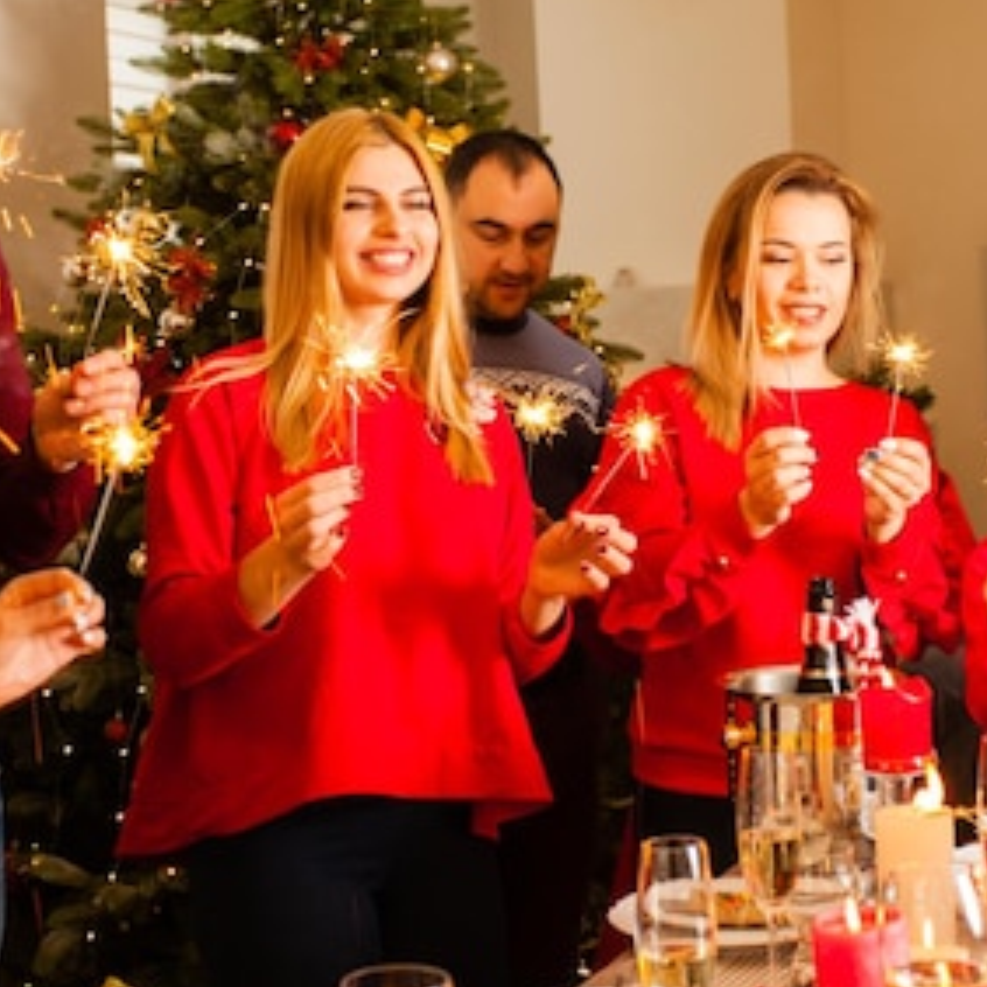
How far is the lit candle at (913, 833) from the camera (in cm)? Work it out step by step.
Opposite edges: (927, 767), (927, 873)
Actual size ≈ 10.4 cm
Size in the image = 873 - 767 = 106 px
Focal length ≈ 1990 px
Depth = focal length × actual size / size in the image = 1990 × 10.4 / 106 = 195.2 cm
